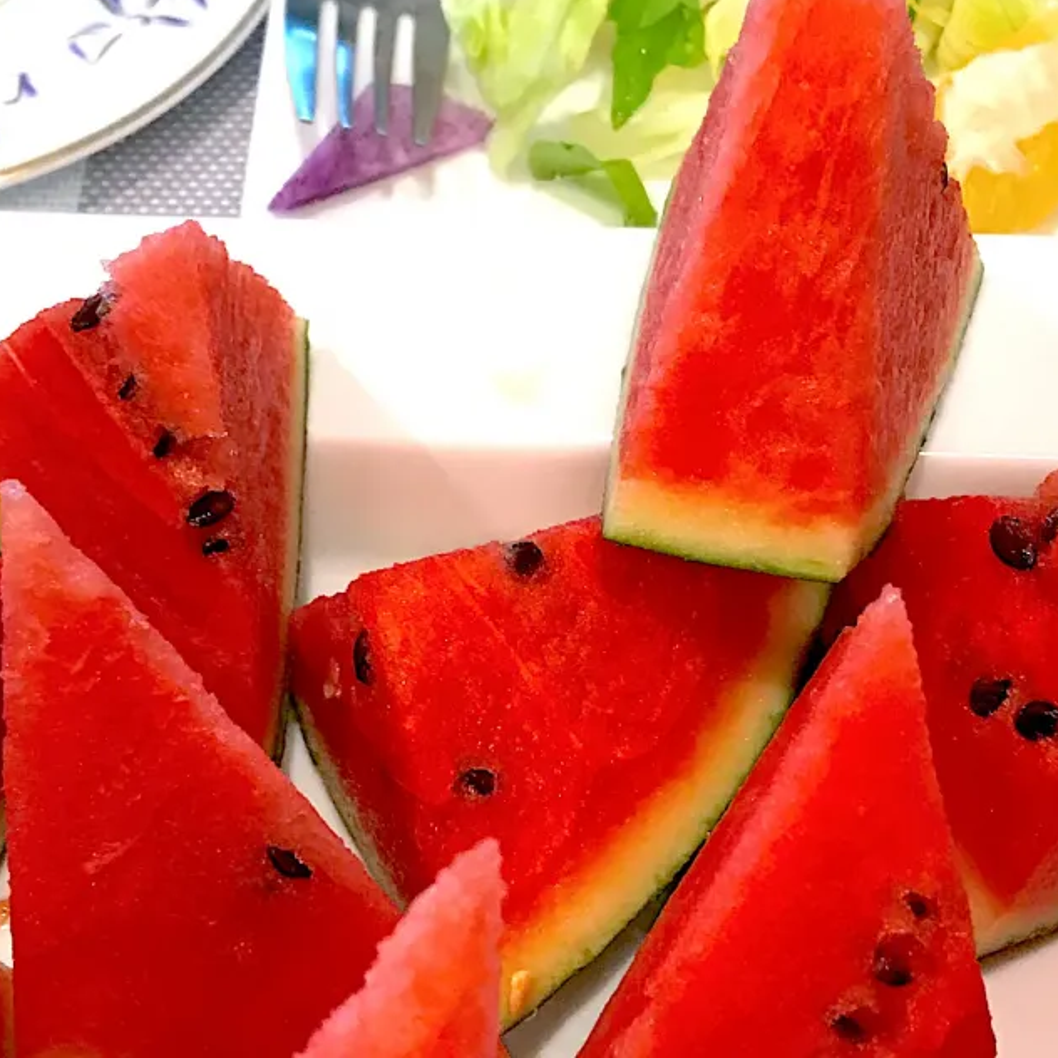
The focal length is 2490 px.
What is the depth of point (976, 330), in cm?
34.2
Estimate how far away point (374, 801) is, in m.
0.314
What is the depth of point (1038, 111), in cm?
39.4
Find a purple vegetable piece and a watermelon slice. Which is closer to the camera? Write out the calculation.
Purple vegetable piece: at (375, 151), depth ≈ 39.0 cm
Watermelon slice: at (797, 288), depth ≈ 30.9 cm
Compare the depths: 30.9 < 39.0
Closer to the camera: watermelon slice
